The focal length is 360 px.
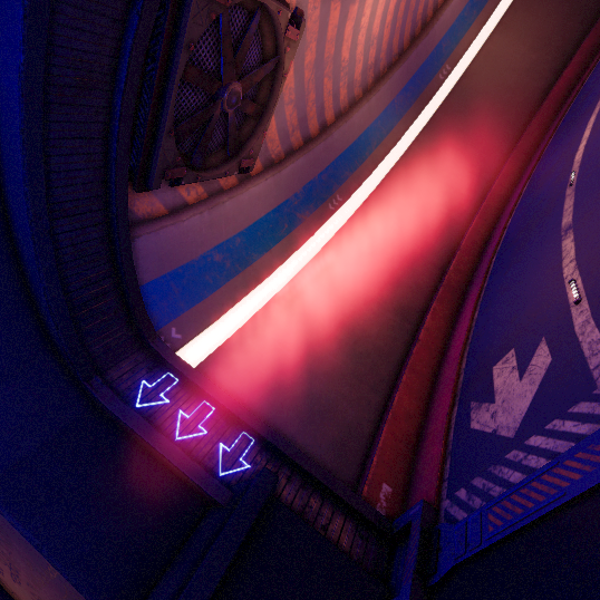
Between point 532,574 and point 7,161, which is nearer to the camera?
point 532,574

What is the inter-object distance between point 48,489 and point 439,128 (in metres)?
29.4

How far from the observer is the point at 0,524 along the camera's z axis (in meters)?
7.46

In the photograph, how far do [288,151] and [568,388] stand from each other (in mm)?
15149

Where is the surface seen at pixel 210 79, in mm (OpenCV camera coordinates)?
(-2518, -6202, 9629)

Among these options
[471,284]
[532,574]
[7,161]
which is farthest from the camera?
[471,284]

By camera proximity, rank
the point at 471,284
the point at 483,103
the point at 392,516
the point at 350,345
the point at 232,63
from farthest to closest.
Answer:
the point at 483,103 → the point at 471,284 → the point at 350,345 → the point at 392,516 → the point at 232,63

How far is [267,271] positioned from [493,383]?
388 inches

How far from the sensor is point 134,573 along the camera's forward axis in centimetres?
735

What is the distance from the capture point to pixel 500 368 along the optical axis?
10.7 m

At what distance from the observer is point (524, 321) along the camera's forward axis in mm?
10978

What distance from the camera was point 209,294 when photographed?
1376 cm

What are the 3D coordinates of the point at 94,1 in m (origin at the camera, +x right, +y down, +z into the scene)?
(-3.80, -5.53, 6.25)

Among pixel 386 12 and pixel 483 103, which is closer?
pixel 386 12

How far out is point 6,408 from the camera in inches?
316

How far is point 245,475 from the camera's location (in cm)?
960

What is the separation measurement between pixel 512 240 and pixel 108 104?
17.6 metres

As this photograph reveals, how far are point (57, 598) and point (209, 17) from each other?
42.5 ft

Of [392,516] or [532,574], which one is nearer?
[532,574]

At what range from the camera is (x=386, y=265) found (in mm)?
19571

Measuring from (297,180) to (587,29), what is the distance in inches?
1121

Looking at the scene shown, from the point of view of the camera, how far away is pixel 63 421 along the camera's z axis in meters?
8.70

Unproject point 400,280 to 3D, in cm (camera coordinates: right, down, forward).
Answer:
(545, -112, 1922)
